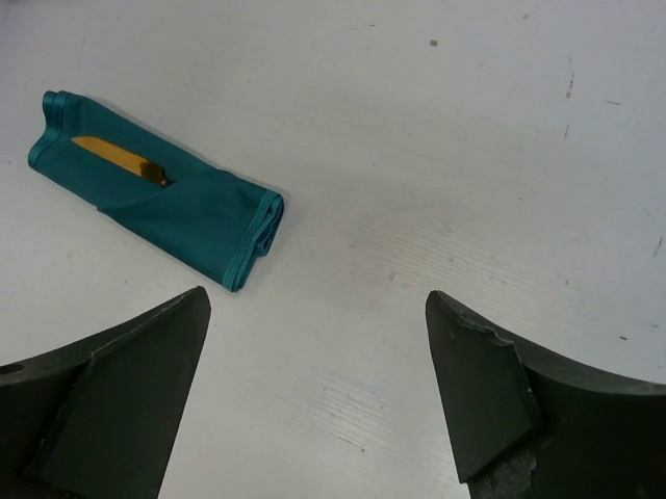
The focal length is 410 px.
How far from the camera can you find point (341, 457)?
0.307m

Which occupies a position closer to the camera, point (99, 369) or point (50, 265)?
point (99, 369)

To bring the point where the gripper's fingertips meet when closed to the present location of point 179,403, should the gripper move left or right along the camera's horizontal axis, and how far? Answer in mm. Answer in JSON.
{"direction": "left", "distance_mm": 40}

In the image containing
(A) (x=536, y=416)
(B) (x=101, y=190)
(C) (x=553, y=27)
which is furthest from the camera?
(B) (x=101, y=190)

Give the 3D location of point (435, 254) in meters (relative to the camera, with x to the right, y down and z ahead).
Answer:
(0.078, -0.001, 0.313)

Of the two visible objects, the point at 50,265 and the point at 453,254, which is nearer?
the point at 453,254

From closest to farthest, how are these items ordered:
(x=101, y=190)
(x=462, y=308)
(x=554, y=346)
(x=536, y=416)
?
(x=536, y=416)
(x=462, y=308)
(x=554, y=346)
(x=101, y=190)

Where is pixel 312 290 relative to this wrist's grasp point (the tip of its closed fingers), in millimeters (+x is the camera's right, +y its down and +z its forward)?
(-10, 12, 180)

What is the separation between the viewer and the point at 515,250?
0.991ft

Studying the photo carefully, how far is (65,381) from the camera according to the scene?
71mm

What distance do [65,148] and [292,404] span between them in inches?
12.43

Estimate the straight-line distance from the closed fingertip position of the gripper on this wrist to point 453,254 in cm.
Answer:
18.9

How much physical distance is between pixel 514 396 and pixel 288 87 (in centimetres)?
33.6

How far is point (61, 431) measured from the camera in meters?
0.070

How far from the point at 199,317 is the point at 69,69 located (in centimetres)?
40.6

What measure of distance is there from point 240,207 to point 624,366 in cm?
30.2

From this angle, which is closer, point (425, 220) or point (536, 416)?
point (536, 416)

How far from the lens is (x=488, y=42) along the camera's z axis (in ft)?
1.070

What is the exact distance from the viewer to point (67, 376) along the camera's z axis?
72mm

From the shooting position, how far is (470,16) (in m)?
0.332

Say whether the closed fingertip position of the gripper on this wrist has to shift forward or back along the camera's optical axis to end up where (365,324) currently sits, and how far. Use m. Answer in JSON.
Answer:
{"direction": "forward", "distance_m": 0.168}

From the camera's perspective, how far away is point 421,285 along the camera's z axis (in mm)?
312

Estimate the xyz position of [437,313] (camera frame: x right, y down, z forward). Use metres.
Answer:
(0.035, 0.019, 0.137)

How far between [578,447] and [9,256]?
48.5 centimetres

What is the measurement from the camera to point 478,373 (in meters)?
0.099

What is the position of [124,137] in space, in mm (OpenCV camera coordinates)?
(-190, -108, 368)

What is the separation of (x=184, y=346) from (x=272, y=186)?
9.38 inches
